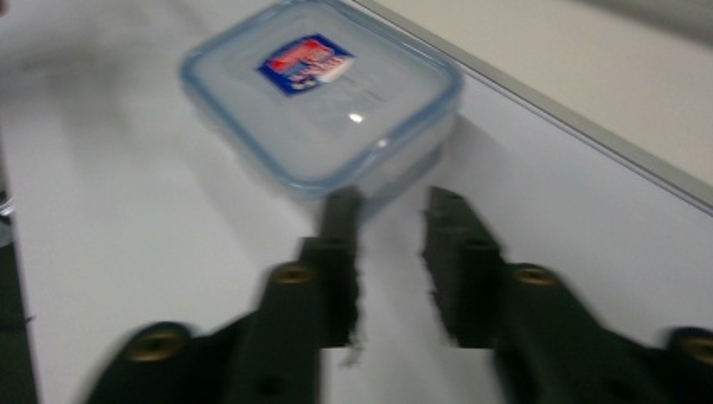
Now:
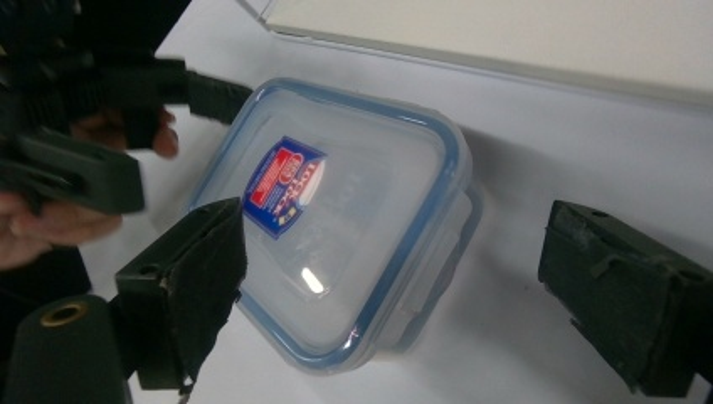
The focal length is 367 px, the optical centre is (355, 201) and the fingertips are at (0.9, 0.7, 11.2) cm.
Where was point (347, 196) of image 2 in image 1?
[363, 86]
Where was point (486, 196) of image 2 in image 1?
[446, 152]
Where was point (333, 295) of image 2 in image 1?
[329, 145]
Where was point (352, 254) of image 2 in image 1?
[355, 123]
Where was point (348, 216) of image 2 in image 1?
[360, 99]
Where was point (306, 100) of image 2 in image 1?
[345, 17]
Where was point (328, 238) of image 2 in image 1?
[338, 108]
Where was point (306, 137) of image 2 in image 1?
[339, 40]
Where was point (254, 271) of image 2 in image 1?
[253, 114]
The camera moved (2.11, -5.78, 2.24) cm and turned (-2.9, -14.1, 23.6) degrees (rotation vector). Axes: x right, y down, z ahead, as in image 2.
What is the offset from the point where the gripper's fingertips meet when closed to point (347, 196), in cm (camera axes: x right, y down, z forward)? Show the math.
Match in image 1: (363, 86)
Lens distortion: small
With the camera's turn undone = (363, 86) rotated by (2.9, 14.1, -23.6) degrees = (401, 51)
Shift in y = 51 − 196 = -145 px
Pixels from centre = 51 − 201 = -150 px
Depth = (focal length × move down − pixels from centre × move ahead) / shift = (367 × (-5.78) − (-150) × 2.24) / (-145) = (-2121.26 − (-336)) / (-145) = -1785.26 / (-145) = 12.3 cm
Right of the camera = (x − centre x) × depth / focal length = (347 − 355) × 12.3 / 367 = -0.3 cm
Down from the camera = (y − centre y) × depth / focal length = (196 − 201) × 12.3 / 367 = -0.2 cm
From the fingertips = (right, down, depth) − fingertips = (-0.3, -0.2, 12.3) − (0.9, 0.7, 11.2) = (-1.2, -0.9, 1.1) cm
Between the fingers? maybe
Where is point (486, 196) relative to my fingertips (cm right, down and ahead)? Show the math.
Match in image 1: (446, 152)
Lens distortion: small
With the camera's turn undone = (446, 152) rotated by (2.9, 14.1, -23.6) degrees = (514, 73)
Shift in y = 73 − 196 = -123 px
Pixels from centre = 73 − 201 = -128 px
Depth = (focal length × move down − pixels from centre × move ahead) / shift = (367 × (-5.78) − (-128) × 2.24) / (-123) = (-2121.26 − (-286.72)) / (-123) = -1834.54 / (-123) = 14.9 cm
Right of the camera = (x − centre x) × depth / focal length = (486 − 355) × 14.9 / 367 = 5.3 cm
Down from the camera = (y − centre y) × depth / focal length = (196 − 201) × 14.9 / 367 = -0.2 cm
From the fingertips = (right, down, depth) − fingertips = (5.3, -0.2, 14.9) − (0.9, 0.7, 11.2) = (4.4, -0.9, 3.7) cm
Between the fingers? no
